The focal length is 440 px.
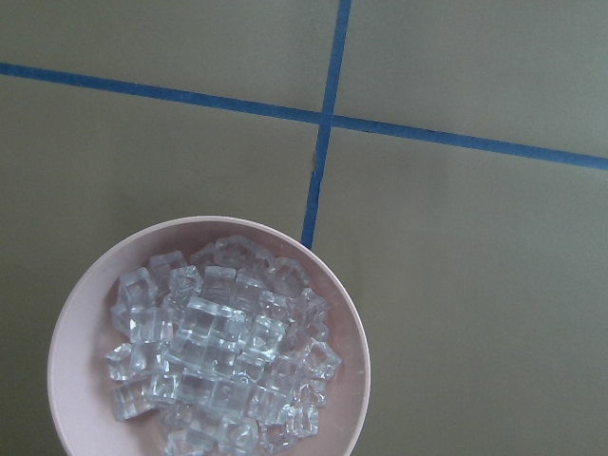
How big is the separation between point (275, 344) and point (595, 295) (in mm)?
277

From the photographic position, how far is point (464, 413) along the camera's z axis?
37.3 centimetres

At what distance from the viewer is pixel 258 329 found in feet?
1.033

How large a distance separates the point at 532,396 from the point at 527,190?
0.578 feet

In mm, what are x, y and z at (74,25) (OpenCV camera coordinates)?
(-196, -172, 372)

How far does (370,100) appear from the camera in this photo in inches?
14.77

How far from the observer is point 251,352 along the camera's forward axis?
0.315 metres

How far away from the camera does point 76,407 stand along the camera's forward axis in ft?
0.952

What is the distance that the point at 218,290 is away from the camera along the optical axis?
12.52 inches

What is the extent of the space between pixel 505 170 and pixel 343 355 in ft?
0.689

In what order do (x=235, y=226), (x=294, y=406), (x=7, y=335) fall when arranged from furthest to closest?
(x=7, y=335) → (x=294, y=406) → (x=235, y=226)

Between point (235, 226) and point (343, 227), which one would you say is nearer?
point (235, 226)

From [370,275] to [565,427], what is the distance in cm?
21.2

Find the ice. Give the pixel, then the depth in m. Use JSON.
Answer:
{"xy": [214, 347], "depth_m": 0.311}

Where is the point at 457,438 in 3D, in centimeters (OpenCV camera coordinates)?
(12.9, 18.0, 37.2)

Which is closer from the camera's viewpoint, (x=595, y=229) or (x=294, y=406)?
(x=294, y=406)

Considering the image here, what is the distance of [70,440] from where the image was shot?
276 mm

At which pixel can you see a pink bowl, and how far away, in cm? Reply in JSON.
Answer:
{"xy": [85, 313], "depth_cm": 29.4}

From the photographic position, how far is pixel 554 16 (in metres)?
0.378
